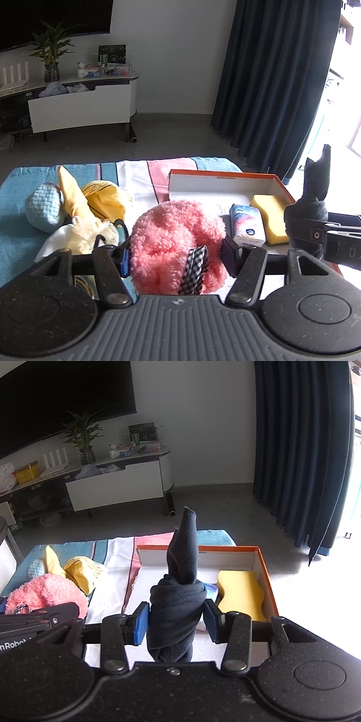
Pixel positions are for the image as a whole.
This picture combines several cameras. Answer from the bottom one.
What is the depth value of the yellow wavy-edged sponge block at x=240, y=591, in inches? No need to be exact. 12 inches
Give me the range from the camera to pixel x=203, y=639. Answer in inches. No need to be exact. 10 inches
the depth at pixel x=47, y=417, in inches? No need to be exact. 44 inches
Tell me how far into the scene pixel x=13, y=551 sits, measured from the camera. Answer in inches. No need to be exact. 27 inches
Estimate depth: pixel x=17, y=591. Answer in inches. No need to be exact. 6 inches
